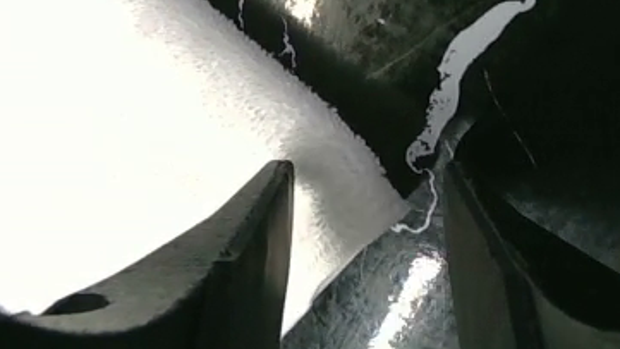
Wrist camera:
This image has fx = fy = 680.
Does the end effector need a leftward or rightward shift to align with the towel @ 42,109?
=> I'd say left.
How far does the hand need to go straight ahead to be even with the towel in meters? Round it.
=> I'd say 0.03 m.
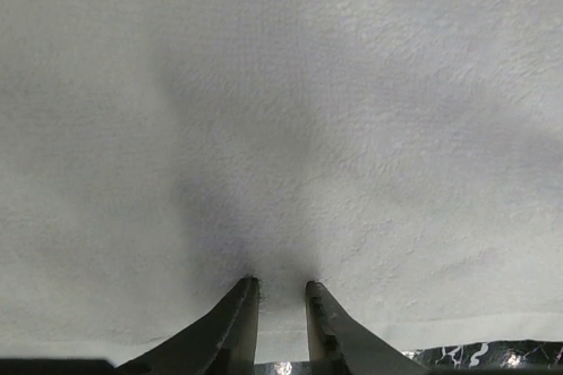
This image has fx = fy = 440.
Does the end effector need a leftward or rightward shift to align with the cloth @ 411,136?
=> I'd say right.
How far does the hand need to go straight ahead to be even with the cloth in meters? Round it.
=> I'd say 0.03 m.
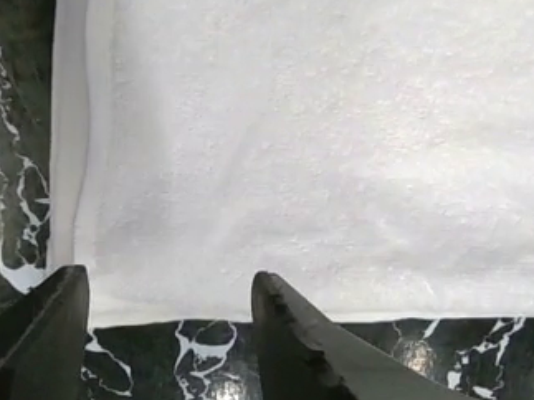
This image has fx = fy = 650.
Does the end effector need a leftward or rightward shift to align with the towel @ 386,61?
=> I'd say right.
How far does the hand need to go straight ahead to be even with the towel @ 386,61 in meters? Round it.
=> I'd say 0.11 m.
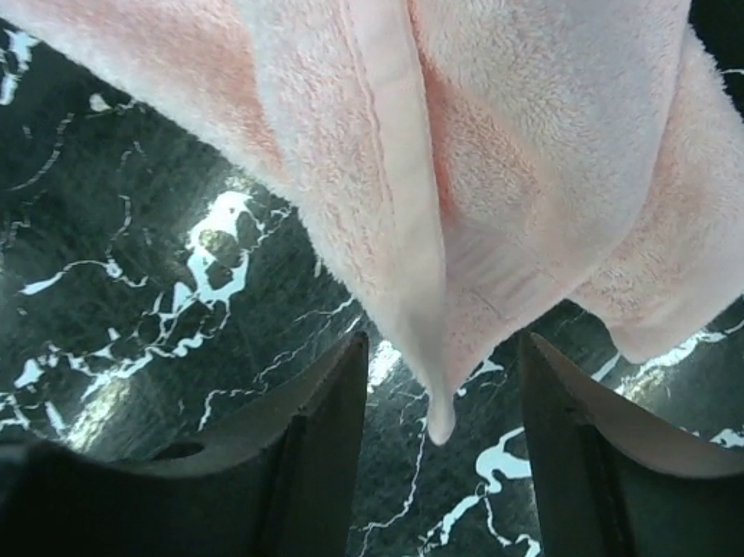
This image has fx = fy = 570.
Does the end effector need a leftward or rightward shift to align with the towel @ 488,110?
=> I'd say right.
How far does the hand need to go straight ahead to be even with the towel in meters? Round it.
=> I'd say 0.04 m.
